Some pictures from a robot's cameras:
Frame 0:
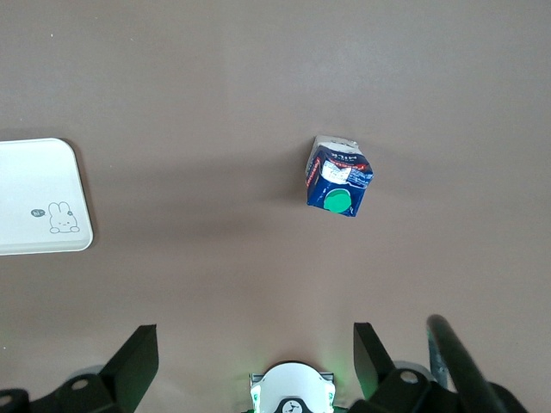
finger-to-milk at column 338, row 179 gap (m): 0.277
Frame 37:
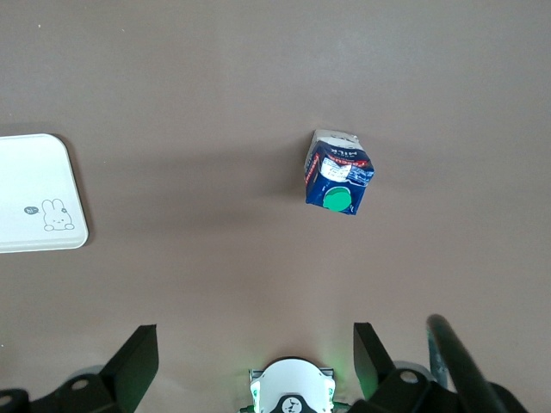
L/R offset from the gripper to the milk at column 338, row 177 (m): right 0.085
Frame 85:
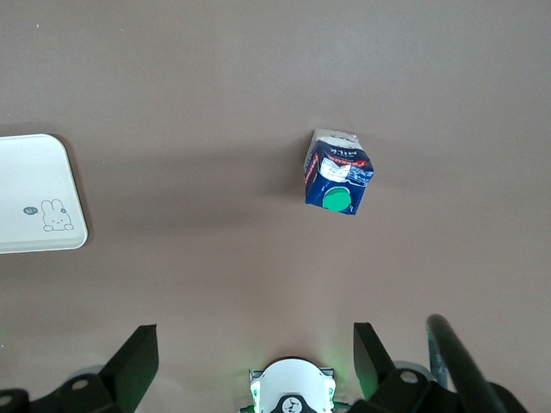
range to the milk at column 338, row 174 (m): 0.391
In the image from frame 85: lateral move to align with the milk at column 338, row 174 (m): right 0.085
